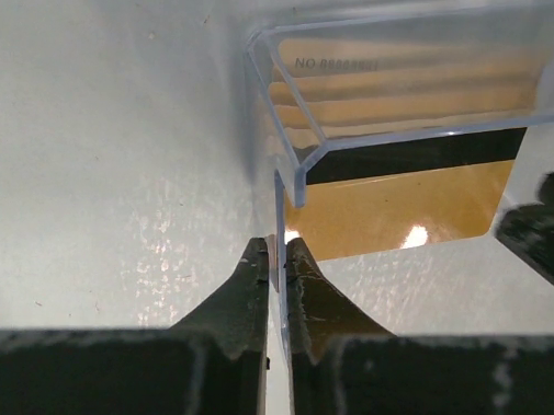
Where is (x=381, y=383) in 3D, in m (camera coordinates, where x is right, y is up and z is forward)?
(0.007, -0.012, 0.032)

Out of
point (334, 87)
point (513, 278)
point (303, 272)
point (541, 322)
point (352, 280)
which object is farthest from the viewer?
point (541, 322)

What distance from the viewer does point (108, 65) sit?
0.400 ft

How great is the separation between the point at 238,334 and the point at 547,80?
0.143 m

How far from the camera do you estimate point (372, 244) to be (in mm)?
172

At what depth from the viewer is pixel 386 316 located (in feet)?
0.738

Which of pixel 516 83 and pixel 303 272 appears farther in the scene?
pixel 516 83

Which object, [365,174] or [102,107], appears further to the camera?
[365,174]

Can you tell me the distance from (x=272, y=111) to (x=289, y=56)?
1.6cm

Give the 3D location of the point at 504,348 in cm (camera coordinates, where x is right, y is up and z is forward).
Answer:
(1.6, -1.0, 3.3)

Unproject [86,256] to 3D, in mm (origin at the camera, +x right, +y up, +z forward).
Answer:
(-64, -16, 160)

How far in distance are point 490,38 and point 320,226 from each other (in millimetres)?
80

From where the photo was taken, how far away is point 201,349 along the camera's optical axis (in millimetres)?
38

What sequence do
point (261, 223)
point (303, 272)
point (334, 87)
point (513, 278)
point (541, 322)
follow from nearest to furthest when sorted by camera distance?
1. point (303, 272)
2. point (334, 87)
3. point (261, 223)
4. point (513, 278)
5. point (541, 322)

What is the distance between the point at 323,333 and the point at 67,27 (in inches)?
3.71

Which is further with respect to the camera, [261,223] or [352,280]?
[352,280]

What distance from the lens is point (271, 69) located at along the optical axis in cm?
13.2

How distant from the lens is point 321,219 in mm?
159

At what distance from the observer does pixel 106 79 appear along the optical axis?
0.407ft

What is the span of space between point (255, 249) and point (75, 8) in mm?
76

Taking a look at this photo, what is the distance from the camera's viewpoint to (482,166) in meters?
0.160

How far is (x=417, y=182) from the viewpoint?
15.7cm

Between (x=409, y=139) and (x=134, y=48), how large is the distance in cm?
8.5
